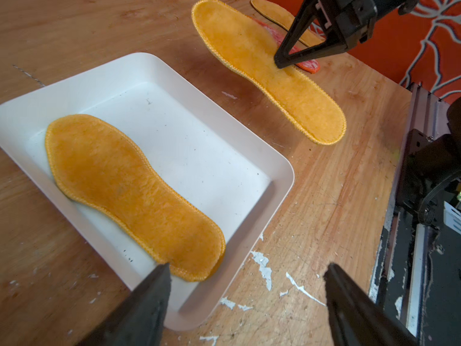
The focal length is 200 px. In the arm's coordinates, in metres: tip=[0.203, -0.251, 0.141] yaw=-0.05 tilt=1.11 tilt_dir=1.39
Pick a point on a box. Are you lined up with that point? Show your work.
Box: pixel (285, 176)
Going straight down, the gripper lands at: (218, 290)
Offset right in the image ~ 0.074 m
Offset up in the image ~ 0.113 m
Image right, in the arm's axes = (cos(yaw), sin(yaw)) = (cos(-0.05), sin(-0.05)) = (0.999, -0.050)
Image up, in the arm's axes = (-sin(yaw), cos(yaw)) = (0.050, 0.999)
Move = offset right * image right + offset up * image up = 0.074 * (0.999, -0.050) + 0.113 * (0.050, 0.999) = (0.080, 0.109) m
New position = tip + move = (0.203, -0.251) + (0.080, 0.109) = (0.283, -0.142) m
Length of the move = sqrt(0.080**2 + 0.109**2) = 0.135 m
Lined up (within 0.02 m)? 0.135 >= 0.02, so no
